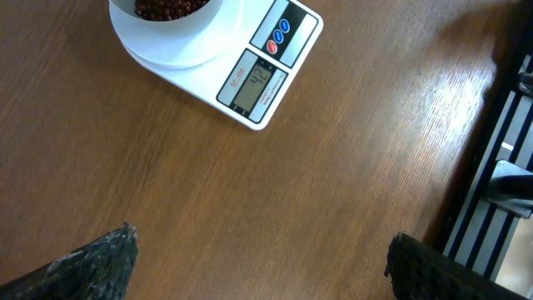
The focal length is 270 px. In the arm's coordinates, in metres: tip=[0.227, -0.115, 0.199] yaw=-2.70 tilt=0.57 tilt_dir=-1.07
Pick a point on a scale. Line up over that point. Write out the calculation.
Scale: pixel (230, 57)
Where the gripper would land: (272, 202)
Error right in the image: about -0.047 m
Error up in the image: about 0.157 m
Image right, in the arm's axes = (cos(yaw), sin(yaw)) = (cos(-2.70), sin(-2.70)) = (-0.904, -0.427)
Image up, in the arm's axes = (-sin(yaw), cos(yaw)) = (0.427, -0.904)
Move = error right * image right + error up * image up = -0.047 * (-0.904, -0.427) + 0.157 * (0.427, -0.904) = (0.110, -0.122) m
Goal = tip + move = (0.227, -0.115) + (0.110, -0.122) = (0.337, -0.237) m
Length of the move = sqrt(0.110^2 + (-0.122)^2) = 0.164 m
Already lined up (within 0.02 m)? 0.164 >= 0.02, so no
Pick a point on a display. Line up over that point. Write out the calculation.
Display: pixel (256, 82)
Where the gripper would land: (272, 202)
Error right in the image: about -0.019 m
Error up in the image: about 0.131 m
Image right, in the arm's axes = (cos(yaw), sin(yaw)) = (cos(-2.70), sin(-2.70)) = (-0.904, -0.427)
Image up, in the arm's axes = (-sin(yaw), cos(yaw)) = (0.427, -0.904)
Move = error right * image right + error up * image up = -0.019 * (-0.904, -0.427) + 0.131 * (0.427, -0.904) = (0.073, -0.110) m
Goal = tip + move = (0.227, -0.115) + (0.073, -0.110) = (0.300, -0.225) m
Length of the move = sqrt(0.073^2 + (-0.110)^2) = 0.132 m
Already lined up (within 0.02 m)? 0.132 >= 0.02, so no
